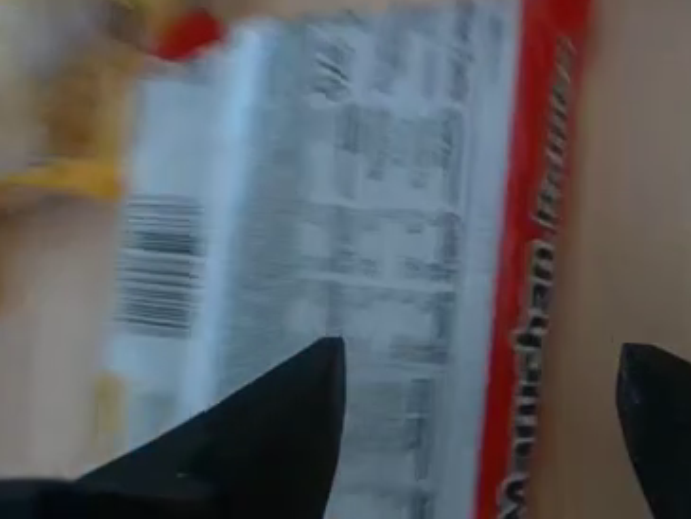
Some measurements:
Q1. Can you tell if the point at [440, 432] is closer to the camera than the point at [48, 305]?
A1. Yes.

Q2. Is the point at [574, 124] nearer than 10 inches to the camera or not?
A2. Yes.

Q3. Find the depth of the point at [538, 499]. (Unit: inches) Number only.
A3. 5.0

